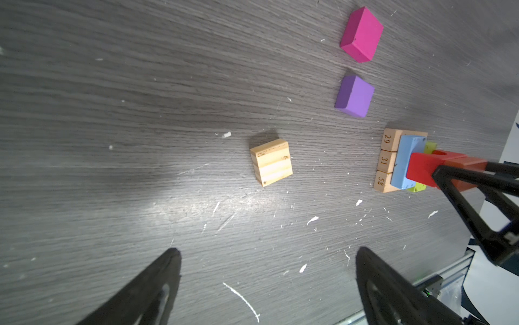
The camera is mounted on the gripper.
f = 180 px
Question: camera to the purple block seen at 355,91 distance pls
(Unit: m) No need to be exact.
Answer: 0.17

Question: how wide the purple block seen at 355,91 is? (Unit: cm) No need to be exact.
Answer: 3

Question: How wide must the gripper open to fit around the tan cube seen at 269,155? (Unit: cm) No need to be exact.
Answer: 3

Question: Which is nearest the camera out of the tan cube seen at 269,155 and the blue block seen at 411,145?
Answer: tan cube

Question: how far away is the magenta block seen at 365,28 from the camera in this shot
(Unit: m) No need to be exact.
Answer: 0.16

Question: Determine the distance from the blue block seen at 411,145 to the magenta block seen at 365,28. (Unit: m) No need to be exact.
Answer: 0.13

